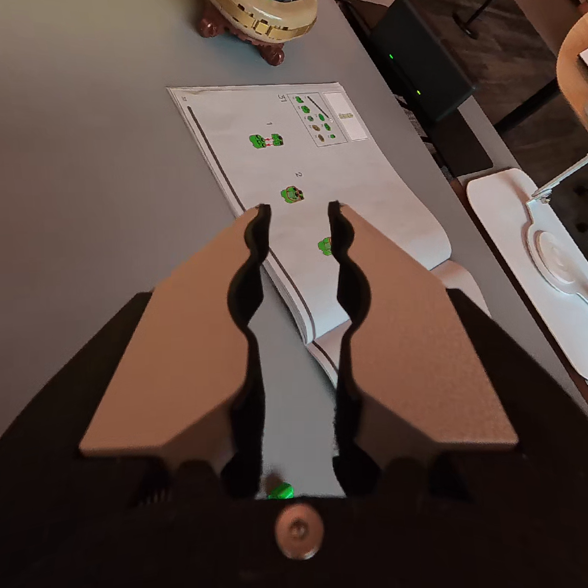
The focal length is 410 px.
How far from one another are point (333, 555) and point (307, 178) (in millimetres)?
278

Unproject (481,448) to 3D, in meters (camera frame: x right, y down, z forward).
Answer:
(0.029, 0.023, 0.066)

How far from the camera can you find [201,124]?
0.889 feet

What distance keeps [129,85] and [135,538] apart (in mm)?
273

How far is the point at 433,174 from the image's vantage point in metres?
0.396

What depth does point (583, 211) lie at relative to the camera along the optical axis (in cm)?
242.6

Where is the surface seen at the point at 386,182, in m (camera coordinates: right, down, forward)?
(0.081, -0.100, 0.347)

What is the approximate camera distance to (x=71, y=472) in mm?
65

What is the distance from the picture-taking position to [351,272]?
102mm

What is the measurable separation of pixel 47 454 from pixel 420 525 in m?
0.055

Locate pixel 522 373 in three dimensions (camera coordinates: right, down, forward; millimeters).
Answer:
(42, 14, 76)

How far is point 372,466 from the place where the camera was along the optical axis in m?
0.233

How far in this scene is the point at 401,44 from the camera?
1.352ft

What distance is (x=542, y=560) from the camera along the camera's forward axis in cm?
5.1

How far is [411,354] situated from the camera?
8.0 cm
